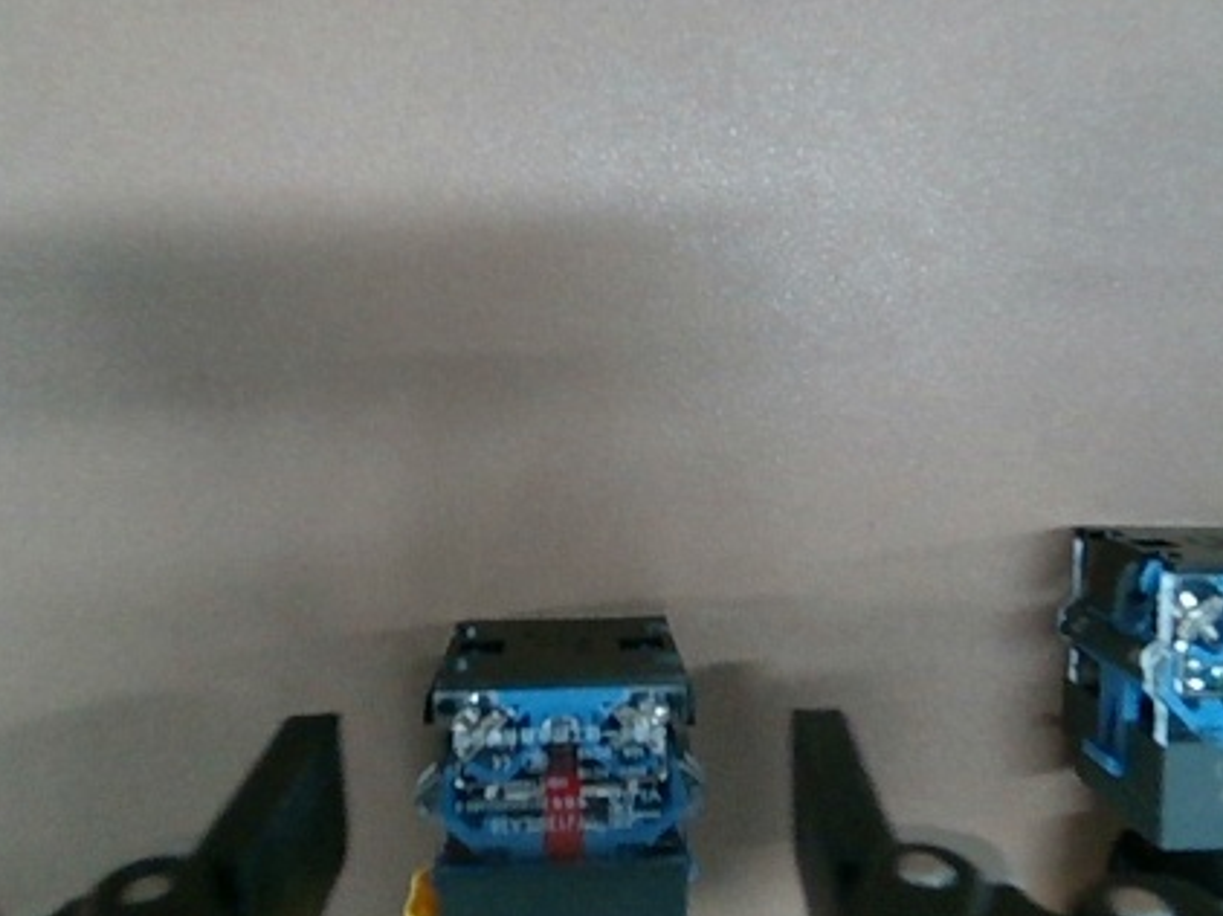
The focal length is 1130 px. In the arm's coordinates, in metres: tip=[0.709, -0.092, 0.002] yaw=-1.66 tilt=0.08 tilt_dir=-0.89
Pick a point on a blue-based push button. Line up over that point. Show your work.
Blue-based push button: at (560, 763)
Going straight down, the gripper lands at: (564, 757)
Error right in the image ≈ -0.001 m
Error up in the image ≈ 0.008 m
Image right, in the arm's axes = (cos(yaw), sin(yaw)) = (cos(-1.66), sin(-1.66)) = (-0.089, -0.996)
Image up, in the arm's axes = (-sin(yaw), cos(yaw)) = (0.996, -0.089)
Move = error right * image right + error up * image up = -0.001 * (-0.089, -0.996) + 0.008 * (0.996, -0.089) = (0.008, 0.000) m
New position = tip + move = (0.709, -0.092) + (0.008, 0.000) = (0.717, -0.092) m
Distance to move = sqrt(0.008^2 + 0.000^2) = 0.008 m
Already lined up (within 0.02 m)? 0.008 < 0.02, so yes
